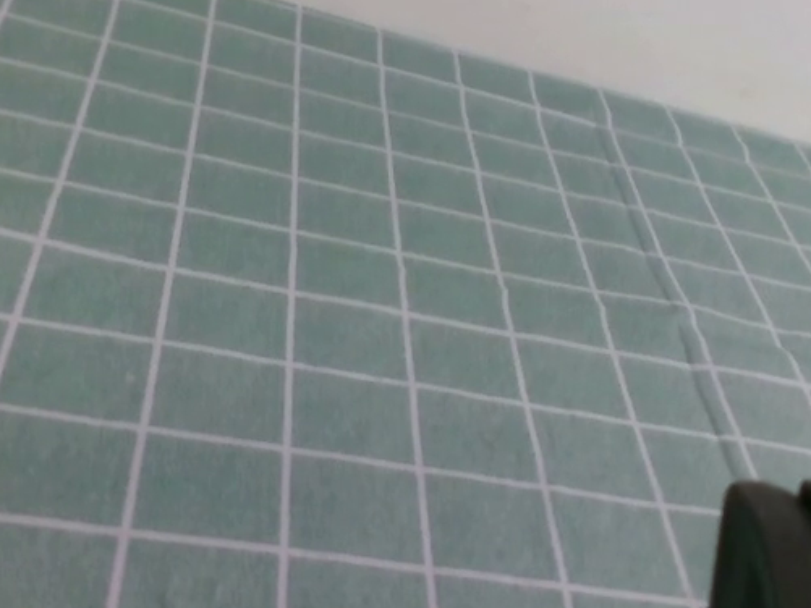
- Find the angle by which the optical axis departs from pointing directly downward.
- 51°
